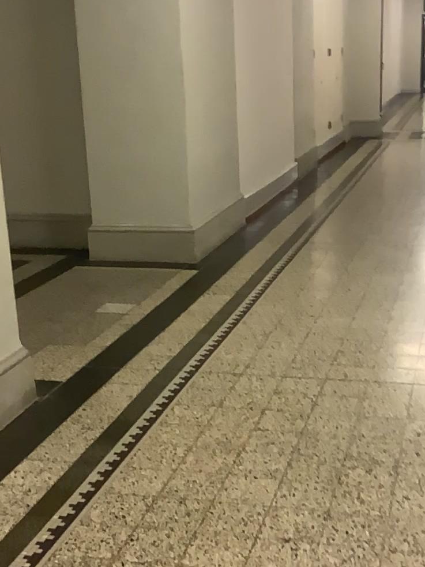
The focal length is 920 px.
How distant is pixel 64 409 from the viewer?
157 inches

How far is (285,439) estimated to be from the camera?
3.58 meters

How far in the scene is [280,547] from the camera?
283 cm

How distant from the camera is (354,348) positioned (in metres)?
4.50

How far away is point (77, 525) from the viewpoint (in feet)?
9.92

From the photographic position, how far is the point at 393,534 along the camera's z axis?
9.40ft

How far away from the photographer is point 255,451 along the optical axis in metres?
3.49

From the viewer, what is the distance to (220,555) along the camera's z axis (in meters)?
2.81
